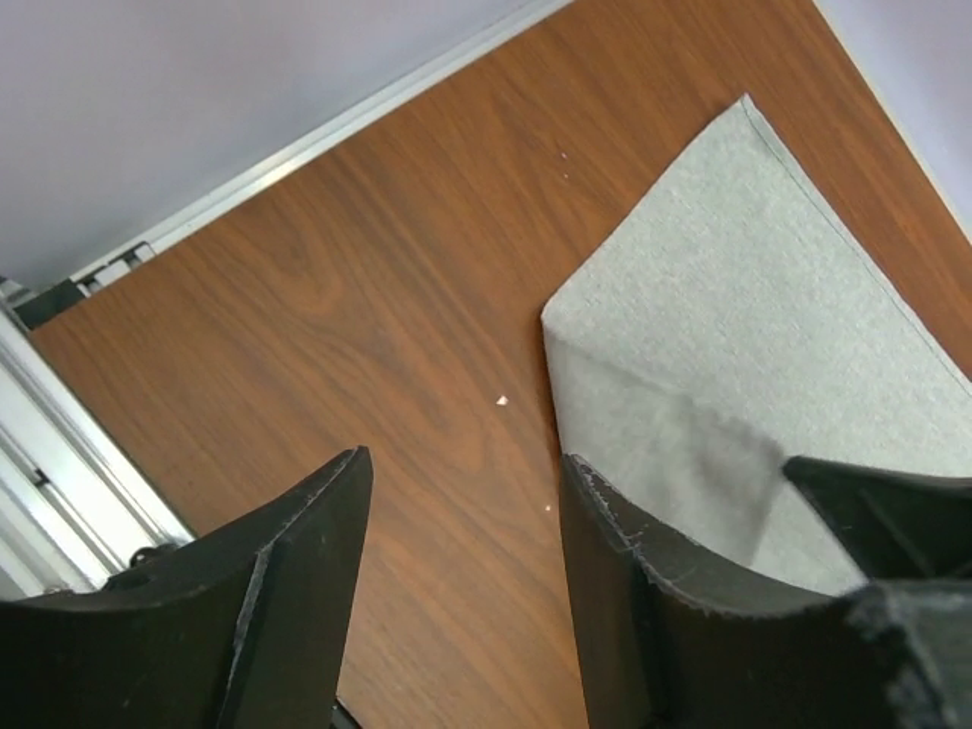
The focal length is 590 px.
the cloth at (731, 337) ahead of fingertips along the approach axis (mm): 272
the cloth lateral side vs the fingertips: right
